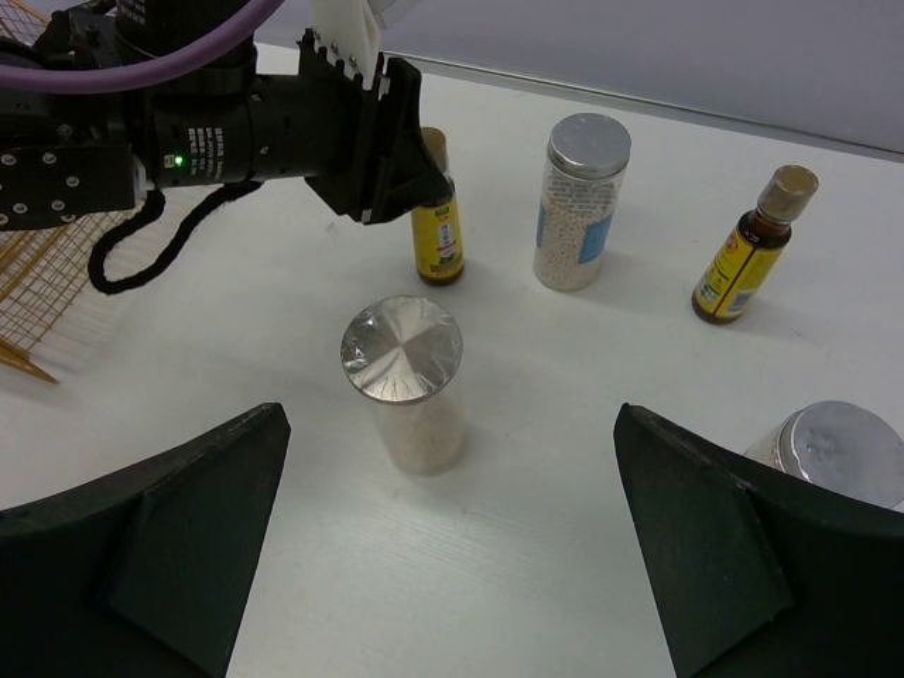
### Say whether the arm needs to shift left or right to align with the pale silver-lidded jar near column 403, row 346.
Left.

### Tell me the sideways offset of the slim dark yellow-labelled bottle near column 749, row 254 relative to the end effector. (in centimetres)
Right: 21.7 cm.

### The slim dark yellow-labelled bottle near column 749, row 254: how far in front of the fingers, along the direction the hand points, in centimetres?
22.6 cm.

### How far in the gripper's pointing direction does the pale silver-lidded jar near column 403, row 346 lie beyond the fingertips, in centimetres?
11.6 cm.

